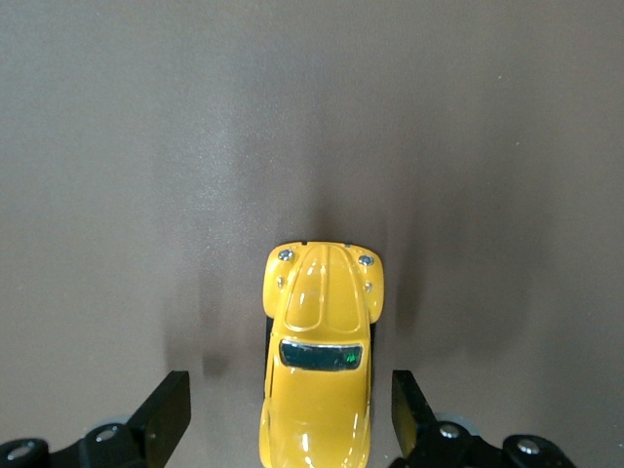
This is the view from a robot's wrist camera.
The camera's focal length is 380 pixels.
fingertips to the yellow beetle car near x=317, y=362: 0.042 m
